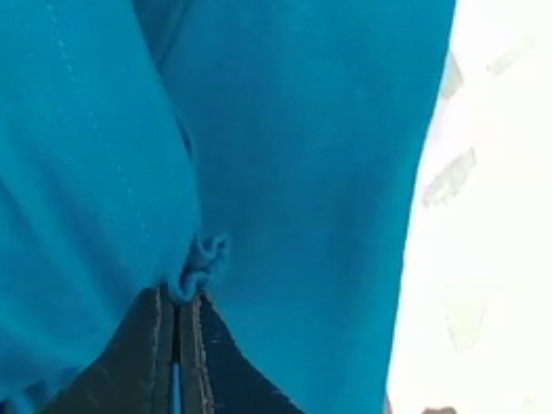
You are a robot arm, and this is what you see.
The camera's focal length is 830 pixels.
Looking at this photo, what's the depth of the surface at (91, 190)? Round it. 16 cm, roughly.
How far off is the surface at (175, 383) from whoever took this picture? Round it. Maybe 10 cm.
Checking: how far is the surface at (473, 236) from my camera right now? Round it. 18 cm or so.
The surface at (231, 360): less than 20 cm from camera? Yes
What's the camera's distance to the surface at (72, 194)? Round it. That's 16 cm.
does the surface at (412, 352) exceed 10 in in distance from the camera No
